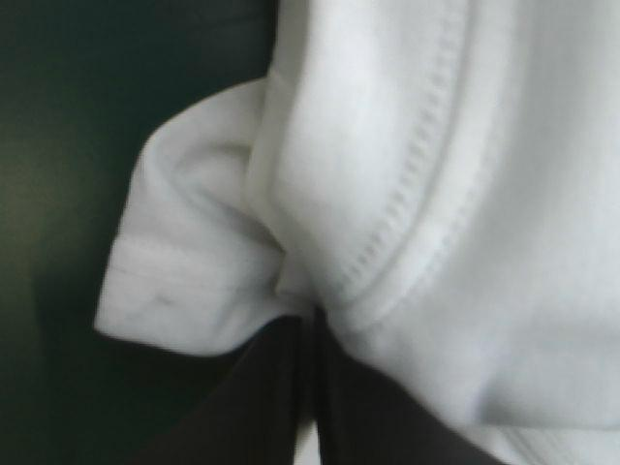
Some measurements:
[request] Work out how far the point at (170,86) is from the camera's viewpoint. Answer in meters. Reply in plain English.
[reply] That's 0.104 m.
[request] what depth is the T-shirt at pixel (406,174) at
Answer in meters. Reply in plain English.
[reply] Close to 0.092 m.
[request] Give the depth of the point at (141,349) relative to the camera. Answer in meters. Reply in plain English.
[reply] 0.118 m, roughly.
